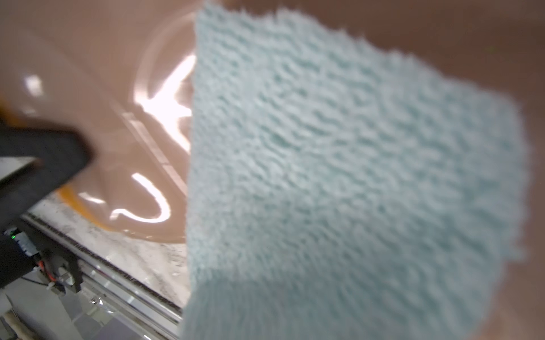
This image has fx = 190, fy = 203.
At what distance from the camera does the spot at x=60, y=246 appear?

Close to 25.5 cm.

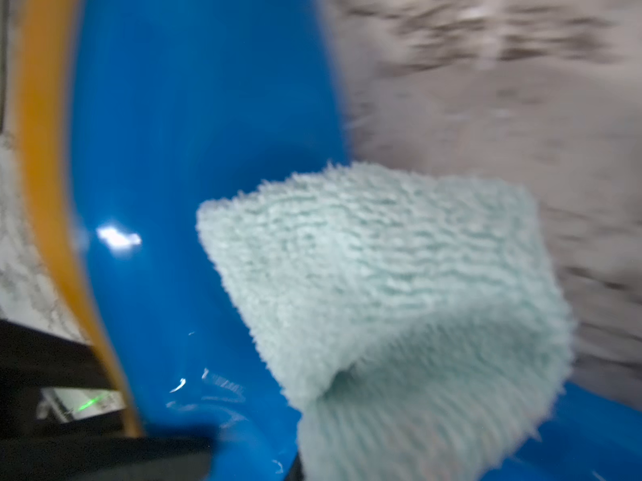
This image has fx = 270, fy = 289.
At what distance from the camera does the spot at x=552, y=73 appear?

Close to 7.8 cm.

